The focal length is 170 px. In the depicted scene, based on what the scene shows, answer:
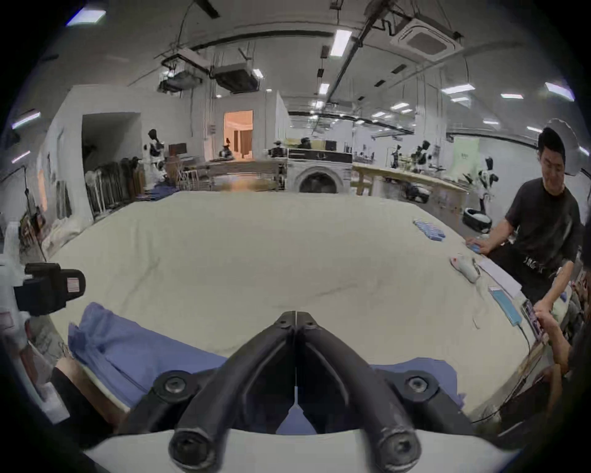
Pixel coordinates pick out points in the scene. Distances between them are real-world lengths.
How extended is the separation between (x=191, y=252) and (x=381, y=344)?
48.5 cm

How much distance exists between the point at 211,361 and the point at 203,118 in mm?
6640

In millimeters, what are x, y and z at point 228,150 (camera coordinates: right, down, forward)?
(-1455, -1867, 3325)

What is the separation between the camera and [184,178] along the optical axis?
379.0 centimetres

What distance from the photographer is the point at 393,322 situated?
0.258m

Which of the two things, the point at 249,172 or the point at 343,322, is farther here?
the point at 249,172

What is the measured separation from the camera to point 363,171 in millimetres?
1451

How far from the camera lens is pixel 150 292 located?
277mm

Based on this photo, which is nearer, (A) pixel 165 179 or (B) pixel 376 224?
(B) pixel 376 224

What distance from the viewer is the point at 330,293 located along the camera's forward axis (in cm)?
32.9

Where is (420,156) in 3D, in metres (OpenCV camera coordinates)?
(2.968, -1.902, 3.187)

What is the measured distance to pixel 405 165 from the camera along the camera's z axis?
17.608ft

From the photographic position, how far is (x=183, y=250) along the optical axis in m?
0.431

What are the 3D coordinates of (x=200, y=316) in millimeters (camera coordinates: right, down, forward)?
(-166, 139, 256)

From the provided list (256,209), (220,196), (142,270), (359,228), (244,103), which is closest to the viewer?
(142,270)

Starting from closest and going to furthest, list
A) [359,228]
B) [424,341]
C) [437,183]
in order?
[424,341]
[359,228]
[437,183]

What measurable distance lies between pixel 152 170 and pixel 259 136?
12.787 ft

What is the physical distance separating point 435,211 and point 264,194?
3.863 m

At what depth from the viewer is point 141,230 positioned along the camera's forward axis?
517 mm

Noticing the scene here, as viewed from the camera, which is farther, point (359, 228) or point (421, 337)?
point (359, 228)

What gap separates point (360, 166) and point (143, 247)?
1.638m

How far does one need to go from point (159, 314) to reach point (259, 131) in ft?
21.361

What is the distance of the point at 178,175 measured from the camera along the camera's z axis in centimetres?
379.2
